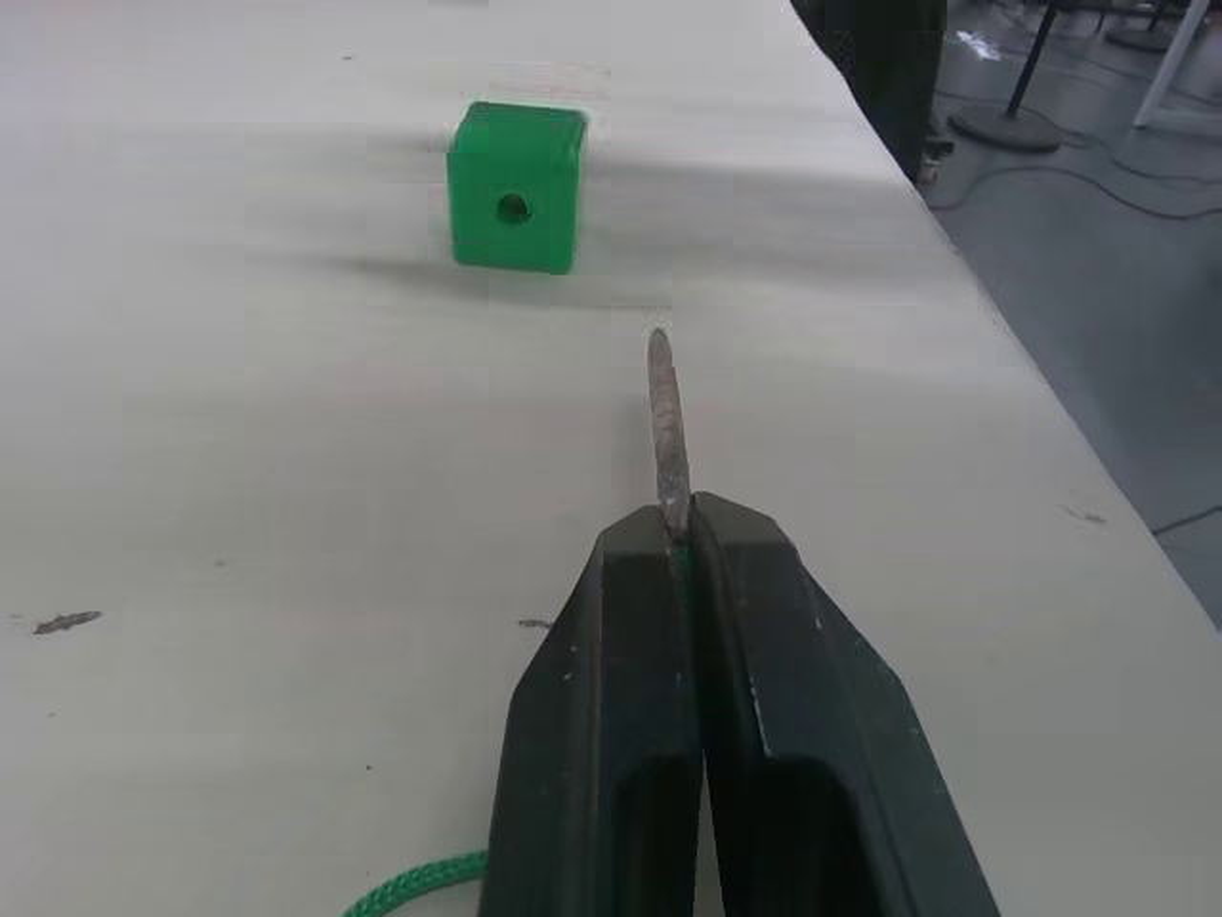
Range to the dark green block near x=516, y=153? 160 millimetres
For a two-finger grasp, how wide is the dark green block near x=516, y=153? 28 millimetres
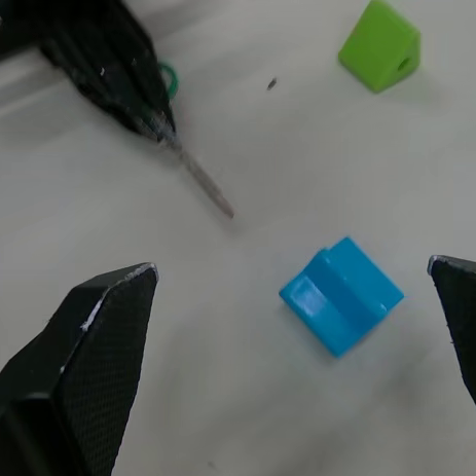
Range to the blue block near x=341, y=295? 134 millimetres
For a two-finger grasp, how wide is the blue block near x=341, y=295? 30 millimetres
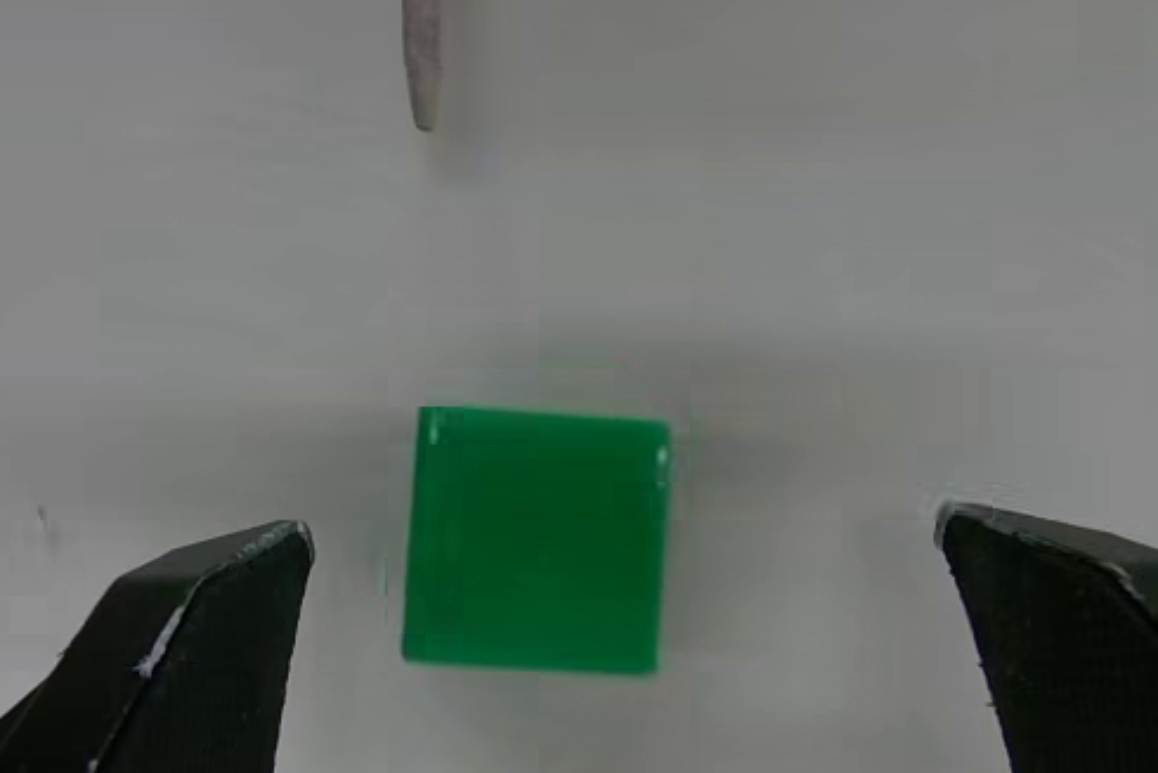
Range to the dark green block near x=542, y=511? 102 millimetres
